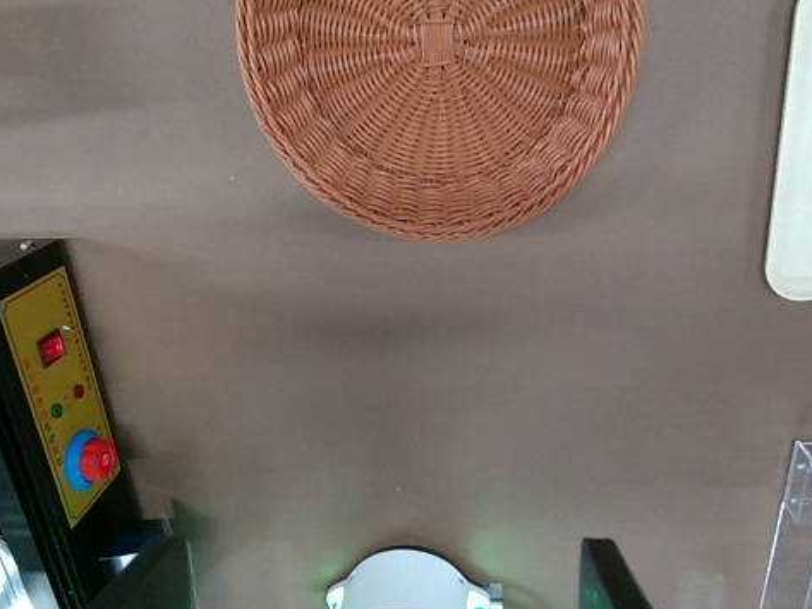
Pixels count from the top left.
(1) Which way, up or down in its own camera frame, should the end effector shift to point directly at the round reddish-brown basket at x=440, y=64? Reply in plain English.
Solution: Per the wrist feed, pointing the jaws at the round reddish-brown basket needs a move up.
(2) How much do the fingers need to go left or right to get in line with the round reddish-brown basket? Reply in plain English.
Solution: The TCP must translate sideways to align with the round reddish-brown basket, by 1.5 cm right.
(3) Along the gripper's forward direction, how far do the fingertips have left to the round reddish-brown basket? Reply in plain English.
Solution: In the gripper's forward direction, the gap from the tips to the round reddish-brown basket measures 39.5 cm.
